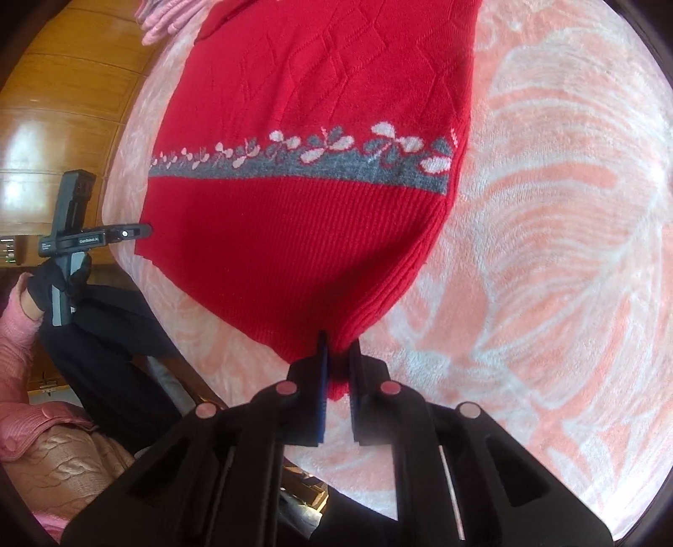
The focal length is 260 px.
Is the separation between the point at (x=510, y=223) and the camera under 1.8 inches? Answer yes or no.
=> no
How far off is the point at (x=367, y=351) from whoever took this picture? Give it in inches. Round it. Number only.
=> 5
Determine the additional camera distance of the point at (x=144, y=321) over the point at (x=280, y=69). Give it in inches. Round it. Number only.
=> 8
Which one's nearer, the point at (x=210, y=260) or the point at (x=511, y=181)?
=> point at (x=511, y=181)
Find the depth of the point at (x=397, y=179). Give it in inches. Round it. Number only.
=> 5
